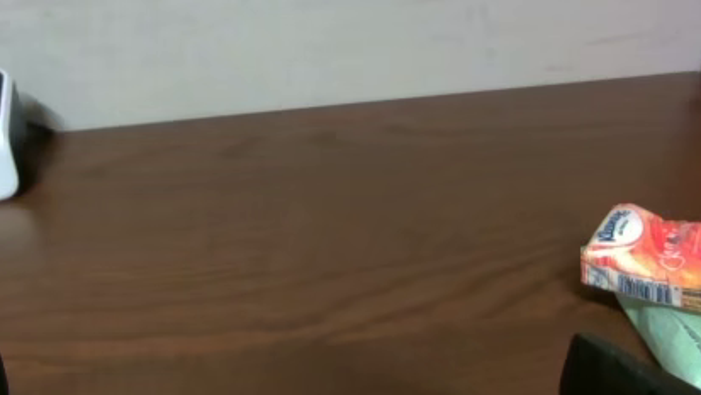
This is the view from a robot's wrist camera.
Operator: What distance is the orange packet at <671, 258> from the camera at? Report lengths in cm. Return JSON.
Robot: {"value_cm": 30.7}
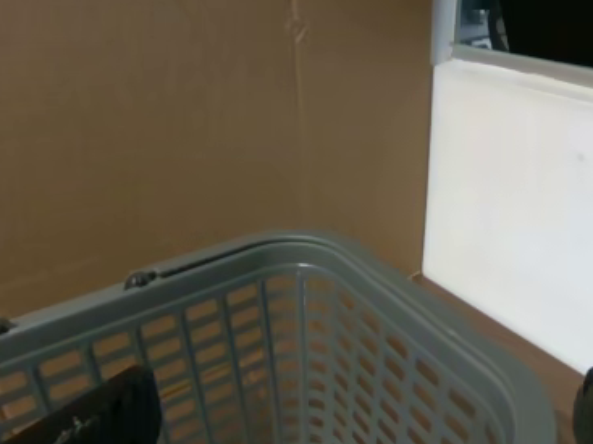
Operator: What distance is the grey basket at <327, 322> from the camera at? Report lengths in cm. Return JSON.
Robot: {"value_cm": 47.2}
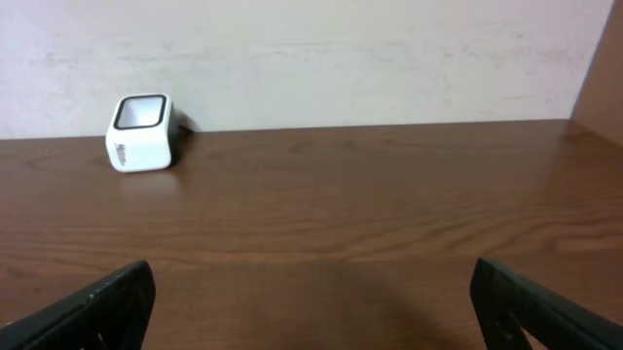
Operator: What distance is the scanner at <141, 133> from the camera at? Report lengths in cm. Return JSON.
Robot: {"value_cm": 45.5}
